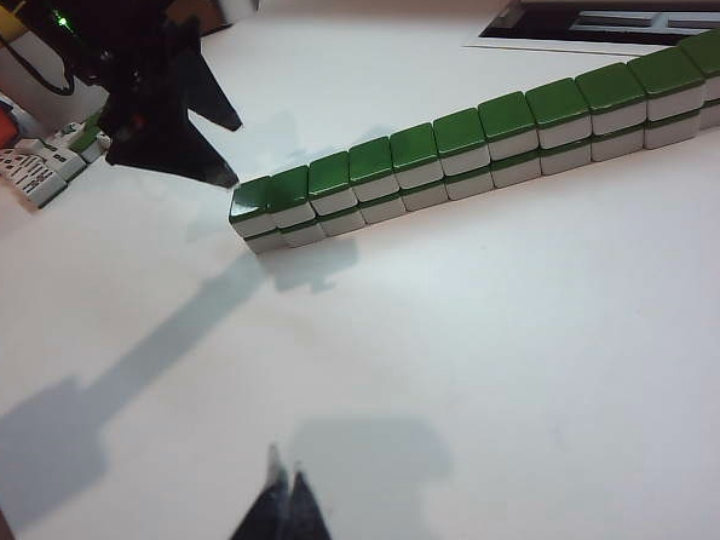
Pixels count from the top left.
[INFO] L/R of the tile located at (x=559, y=108) w.r.t. gripper: right
[INFO] sensor-to-tile located at (x=559, y=108) distance: 0.364 m
